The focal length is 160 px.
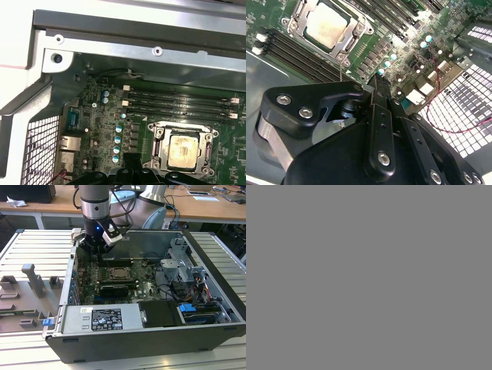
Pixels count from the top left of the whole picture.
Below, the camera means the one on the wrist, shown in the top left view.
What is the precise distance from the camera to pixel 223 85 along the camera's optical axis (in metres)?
0.205

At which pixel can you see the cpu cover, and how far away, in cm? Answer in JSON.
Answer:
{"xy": [158, 145], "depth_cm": 22.4}

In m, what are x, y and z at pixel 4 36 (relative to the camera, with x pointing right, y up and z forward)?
(-0.060, 0.028, 0.081)

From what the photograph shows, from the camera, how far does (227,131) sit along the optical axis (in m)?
0.234

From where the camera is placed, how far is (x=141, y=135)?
0.229m

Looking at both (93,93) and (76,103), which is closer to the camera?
(76,103)

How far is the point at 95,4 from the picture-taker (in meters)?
0.254

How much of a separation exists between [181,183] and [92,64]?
0.122m

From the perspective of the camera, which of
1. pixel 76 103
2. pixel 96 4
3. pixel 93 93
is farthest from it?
pixel 96 4

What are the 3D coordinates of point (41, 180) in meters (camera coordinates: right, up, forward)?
(-0.081, -0.087, 0.157)

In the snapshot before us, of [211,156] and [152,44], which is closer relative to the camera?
[152,44]

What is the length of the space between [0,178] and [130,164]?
0.286 ft

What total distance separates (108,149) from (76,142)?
51 millimetres

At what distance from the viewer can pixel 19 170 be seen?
94 mm

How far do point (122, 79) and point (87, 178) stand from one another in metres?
0.147

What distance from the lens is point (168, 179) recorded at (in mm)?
104

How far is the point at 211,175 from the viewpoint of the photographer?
9.06 inches

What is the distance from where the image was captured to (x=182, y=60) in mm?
83
